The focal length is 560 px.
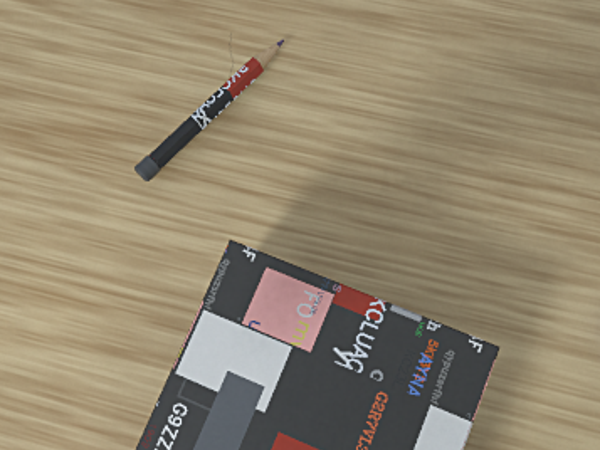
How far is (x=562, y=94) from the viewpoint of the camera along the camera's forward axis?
269 millimetres

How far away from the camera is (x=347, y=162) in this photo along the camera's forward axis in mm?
257

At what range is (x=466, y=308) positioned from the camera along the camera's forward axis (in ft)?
0.778

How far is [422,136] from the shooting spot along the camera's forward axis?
10.30 inches

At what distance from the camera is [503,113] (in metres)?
0.266

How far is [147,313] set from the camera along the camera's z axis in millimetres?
233

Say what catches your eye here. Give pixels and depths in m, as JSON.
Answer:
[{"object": "pencil", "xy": [205, 115], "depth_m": 0.254}, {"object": "box", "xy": [296, 437], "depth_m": 0.178}]

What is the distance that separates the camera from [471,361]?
187mm
